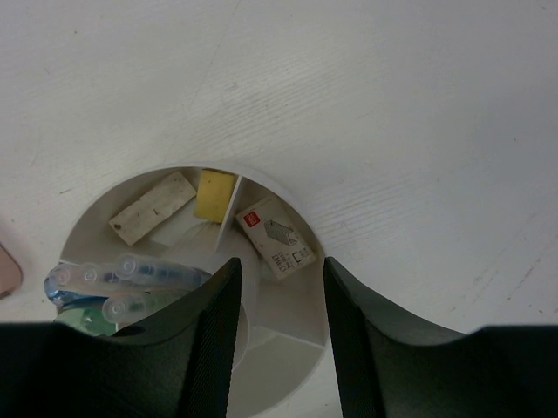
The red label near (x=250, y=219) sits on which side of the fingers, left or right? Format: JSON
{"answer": "left"}
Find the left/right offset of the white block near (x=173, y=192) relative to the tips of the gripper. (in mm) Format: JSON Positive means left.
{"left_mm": 71}
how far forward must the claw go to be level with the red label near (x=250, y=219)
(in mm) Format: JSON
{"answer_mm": 58}
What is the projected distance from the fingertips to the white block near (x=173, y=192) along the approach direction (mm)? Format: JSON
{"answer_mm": 70}
